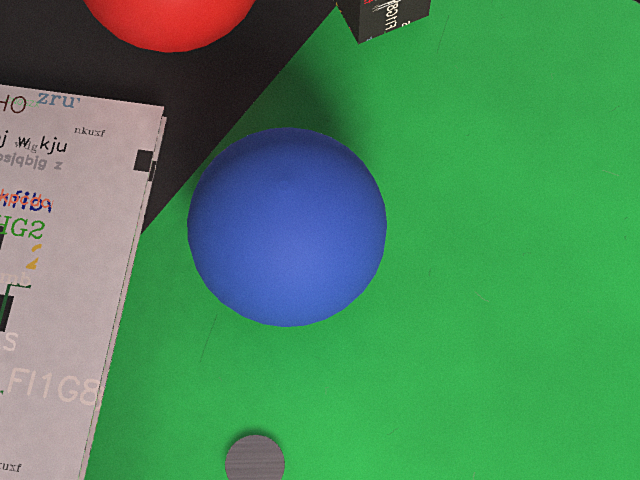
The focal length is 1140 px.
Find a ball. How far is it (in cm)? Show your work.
Position in the image: (287, 227)
Opposite edges: (192, 255), (382, 198)
Span in the image = √((382 - 192)² + (255 - 198)²) = 198 px
Real span ≈ 6.5 cm
Depth = focal length · real span / span in the image = 1140 · 6.5 / 198 = 37.4 cm
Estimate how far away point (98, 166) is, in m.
0.418
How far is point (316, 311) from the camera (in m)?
0.366
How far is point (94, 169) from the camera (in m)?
0.417
